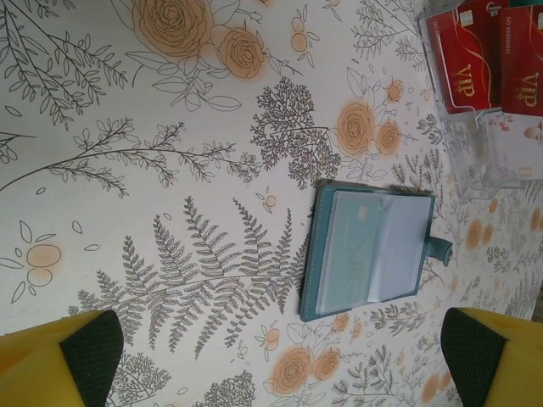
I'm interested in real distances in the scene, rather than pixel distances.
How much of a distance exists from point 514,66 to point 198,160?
10.08 inches

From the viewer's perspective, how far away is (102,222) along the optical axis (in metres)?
0.160

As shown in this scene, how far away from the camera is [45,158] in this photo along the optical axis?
142mm

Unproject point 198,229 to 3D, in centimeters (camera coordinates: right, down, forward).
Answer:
(-4.4, 1.5, 19.0)

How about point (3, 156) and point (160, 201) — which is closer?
point (3, 156)

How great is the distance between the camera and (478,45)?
0.263 m

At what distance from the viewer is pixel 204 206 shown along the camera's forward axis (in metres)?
0.190

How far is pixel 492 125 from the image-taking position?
1.039 ft

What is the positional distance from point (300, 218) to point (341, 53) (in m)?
0.119

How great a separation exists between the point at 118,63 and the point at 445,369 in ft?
1.634

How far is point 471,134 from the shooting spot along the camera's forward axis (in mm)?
357

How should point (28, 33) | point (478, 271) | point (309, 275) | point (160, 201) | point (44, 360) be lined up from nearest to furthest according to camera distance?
point (44, 360) → point (28, 33) → point (160, 201) → point (309, 275) → point (478, 271)

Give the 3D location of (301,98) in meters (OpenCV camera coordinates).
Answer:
(0.018, -0.069, 0.217)

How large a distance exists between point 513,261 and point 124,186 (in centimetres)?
57.3

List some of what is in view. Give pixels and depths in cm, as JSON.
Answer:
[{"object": "card holder", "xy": [373, 250], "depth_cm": 27.6}]

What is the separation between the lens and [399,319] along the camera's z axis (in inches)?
13.32

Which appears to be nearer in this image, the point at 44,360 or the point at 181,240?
the point at 44,360

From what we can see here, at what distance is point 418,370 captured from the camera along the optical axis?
1.267ft
